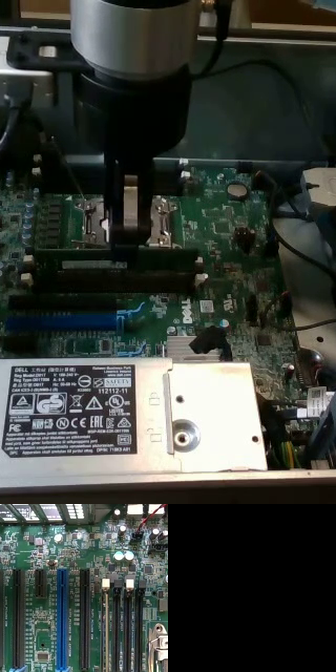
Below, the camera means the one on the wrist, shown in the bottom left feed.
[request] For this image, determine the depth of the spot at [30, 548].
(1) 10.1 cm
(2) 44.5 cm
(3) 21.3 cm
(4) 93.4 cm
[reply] (3)
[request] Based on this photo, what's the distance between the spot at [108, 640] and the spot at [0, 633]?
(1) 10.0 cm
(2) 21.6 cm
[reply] (1)
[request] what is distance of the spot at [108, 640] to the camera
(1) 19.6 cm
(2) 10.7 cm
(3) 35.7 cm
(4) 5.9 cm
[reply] (1)
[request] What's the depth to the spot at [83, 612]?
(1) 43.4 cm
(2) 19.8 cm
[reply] (2)
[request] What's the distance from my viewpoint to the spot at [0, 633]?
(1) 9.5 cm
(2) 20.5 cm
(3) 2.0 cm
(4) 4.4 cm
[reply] (2)
